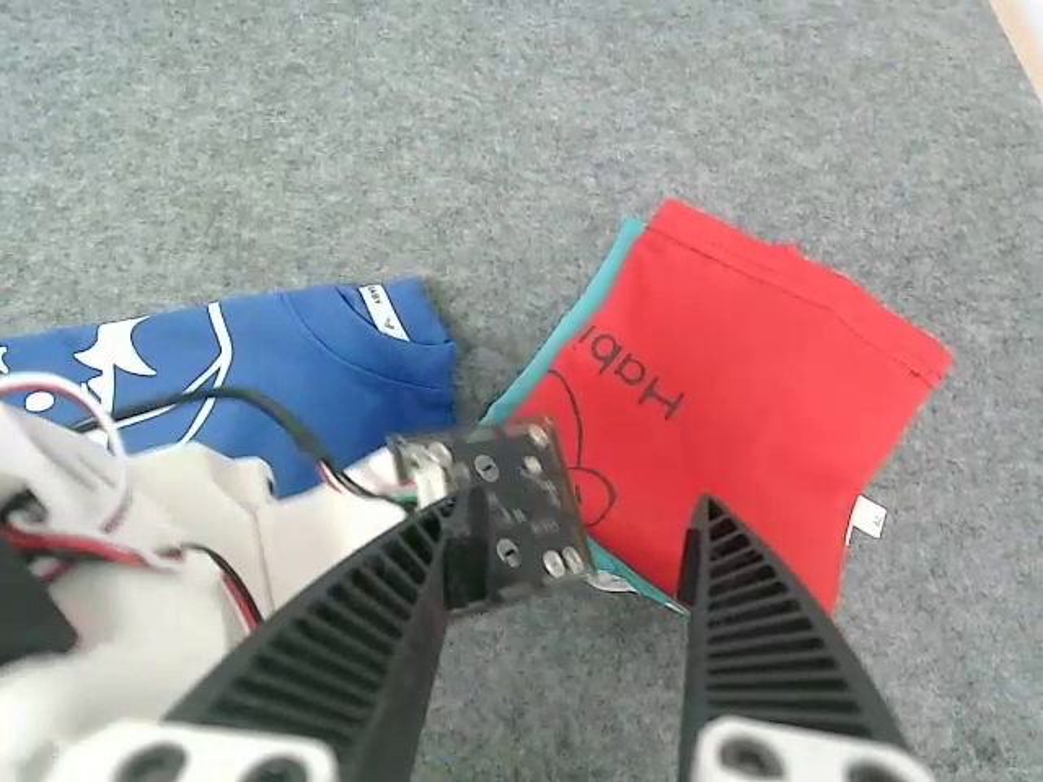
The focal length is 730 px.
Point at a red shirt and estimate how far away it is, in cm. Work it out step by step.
Location: (750, 409)
Edge pixels: (555, 329), (856, 499)
Apparent size = √((856 - 555)² + (499 - 329)²) = 346 px
Actual size ≈ 14.9 cm
Depth = focal length · actual size / apparent size = 730 · 14.9 / 346 = 31.4 cm
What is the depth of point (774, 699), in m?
0.08
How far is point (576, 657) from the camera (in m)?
0.32
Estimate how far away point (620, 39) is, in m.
0.45
